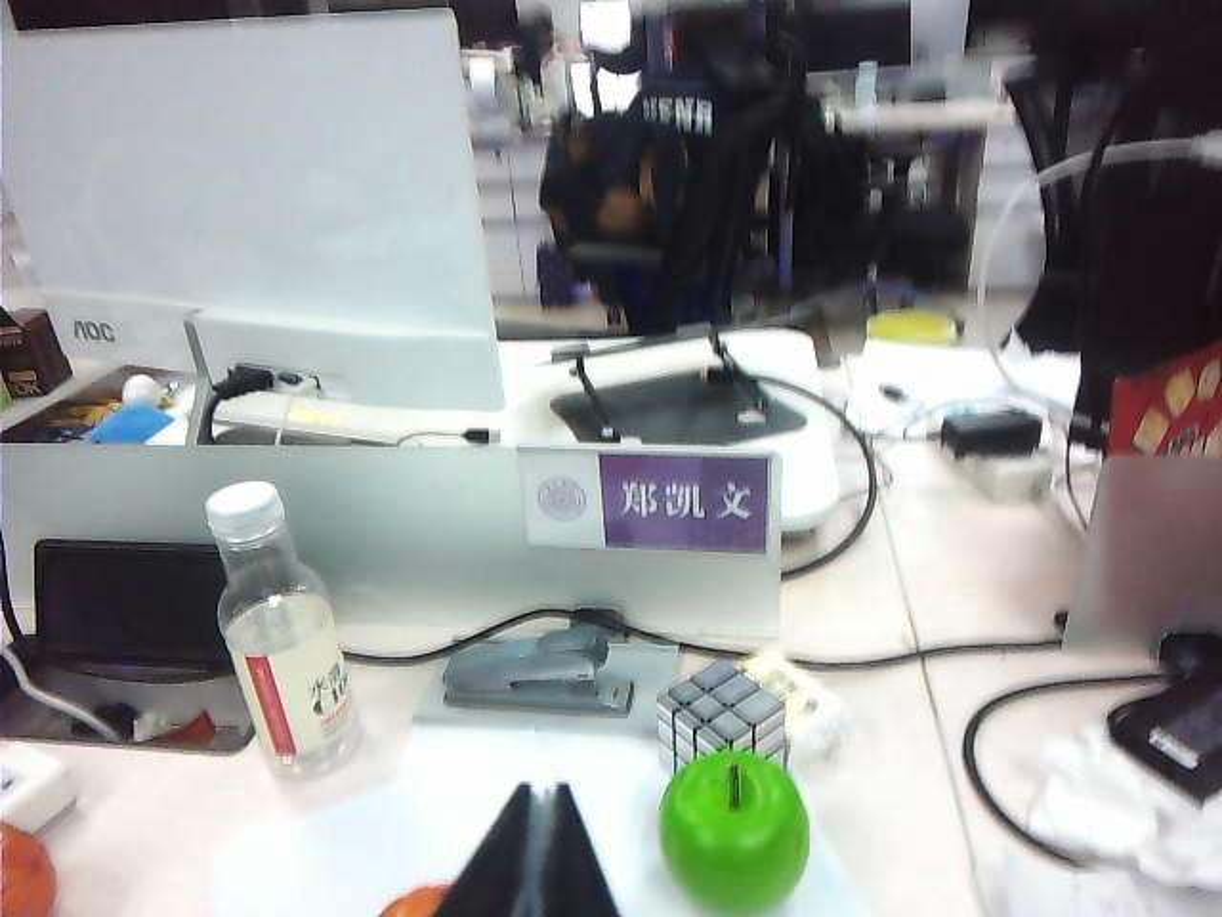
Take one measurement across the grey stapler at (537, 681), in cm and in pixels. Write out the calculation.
Actual size: about 5.3 cm
Edges: (536, 709), (541, 636)
Apparent size = sqrt((541 - 536)^2 + (709 - 636)^2) = 73 px
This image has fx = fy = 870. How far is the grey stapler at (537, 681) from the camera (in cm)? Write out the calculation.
Distance = focal length * actual size / apparent size = 870 * 5.3 / 73 = 63.2 cm
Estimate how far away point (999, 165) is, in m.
3.725
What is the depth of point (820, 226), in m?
3.574
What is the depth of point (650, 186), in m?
3.070
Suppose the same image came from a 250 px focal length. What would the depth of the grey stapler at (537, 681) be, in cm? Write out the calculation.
Distance = focal length * actual size / apparent size = 250 * 5.3 / 73 = 18.2 cm
